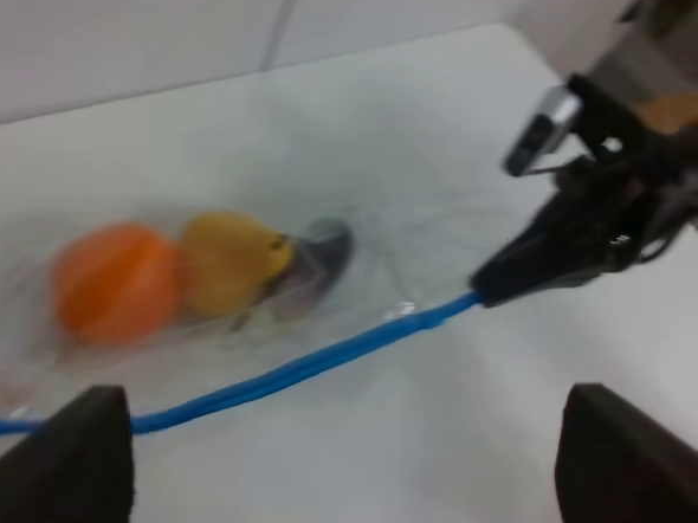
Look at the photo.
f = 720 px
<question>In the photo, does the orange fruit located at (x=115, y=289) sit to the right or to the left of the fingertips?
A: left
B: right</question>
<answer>A</answer>
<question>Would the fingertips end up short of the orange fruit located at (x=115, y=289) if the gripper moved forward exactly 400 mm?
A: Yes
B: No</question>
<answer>B</answer>
